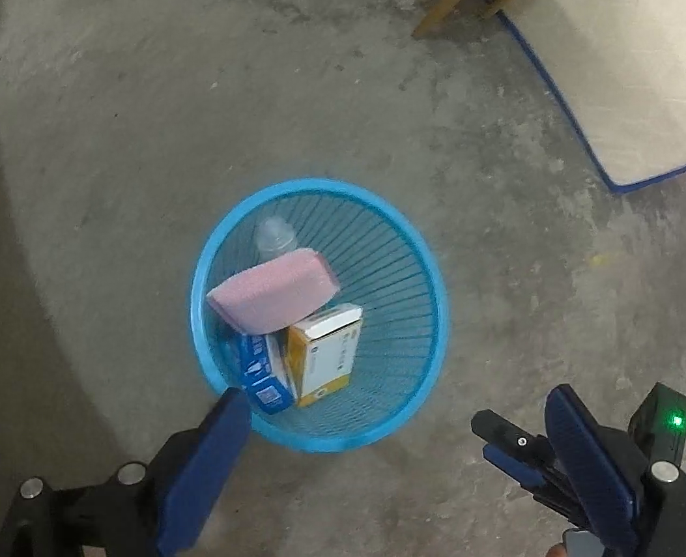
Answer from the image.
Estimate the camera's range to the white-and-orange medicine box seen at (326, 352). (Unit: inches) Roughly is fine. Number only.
16
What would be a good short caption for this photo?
Blue basket holding a few small items
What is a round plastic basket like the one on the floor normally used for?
It is normally used for holding waste paper or storing small household items.
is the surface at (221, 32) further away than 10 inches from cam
Yes.
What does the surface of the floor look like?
It is bare grey concrete with uneven, blotchy patches.
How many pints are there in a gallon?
Eight pints
